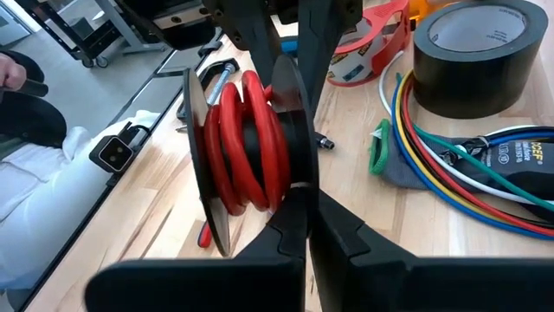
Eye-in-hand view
> Range to the point at (339,133)?
A. 16.0 cm
B. 34.4 cm
C. 73.8 cm
B.
> What depth would a depth sensor at the camera report for the black tape roll located at (472,52)?
A. 100.3 cm
B. 50.3 cm
C. 25.2 cm
D. 12.7 cm
C.
> Which of these is closer to the viewer: the point at (40,23) or the red tape dispenser located at (381,39)?
A. the red tape dispenser located at (381,39)
B. the point at (40,23)
A.
> If you stretched a string from the red tape dispenser located at (381,39) straight to the point at (133,166), how long would it be?
A. 9.5 cm
B. 15.4 cm
C. 25.2 cm
D. 41.0 cm
D.
